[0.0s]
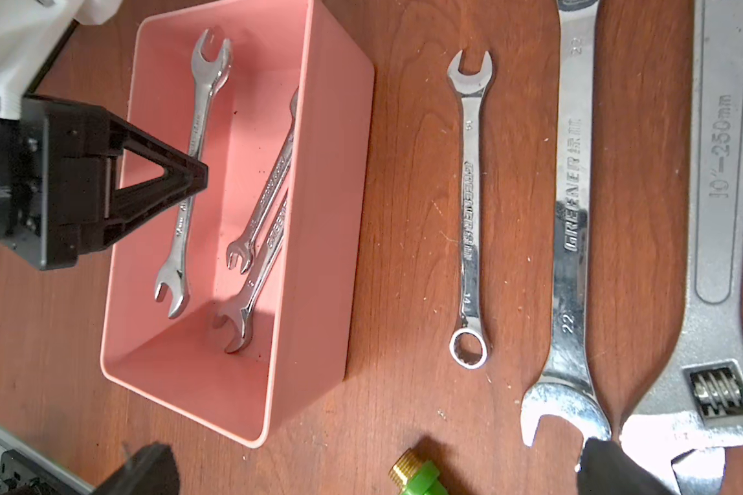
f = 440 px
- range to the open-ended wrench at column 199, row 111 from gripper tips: 273 mm
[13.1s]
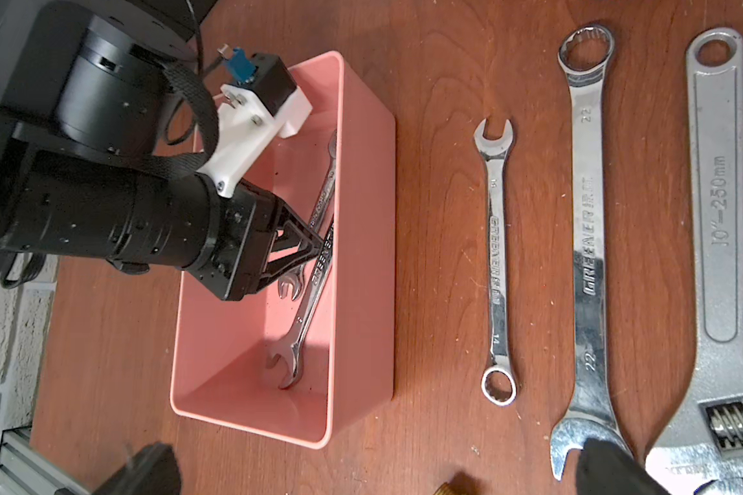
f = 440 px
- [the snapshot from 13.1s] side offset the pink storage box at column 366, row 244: 15 mm to the left
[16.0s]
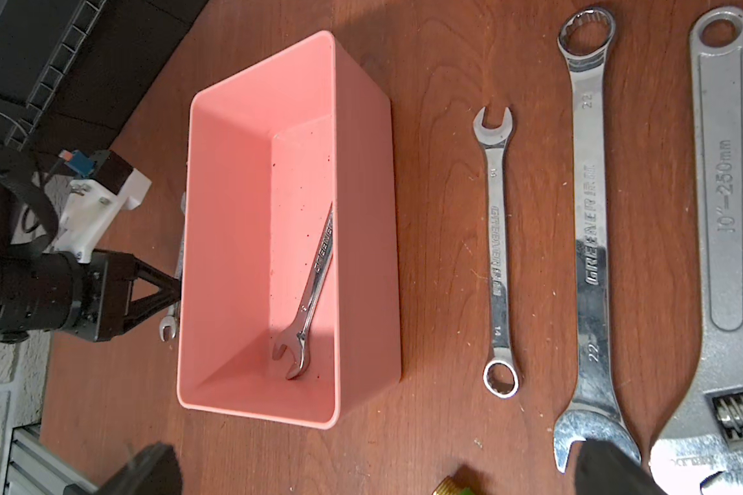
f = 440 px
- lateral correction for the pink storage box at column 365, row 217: Left
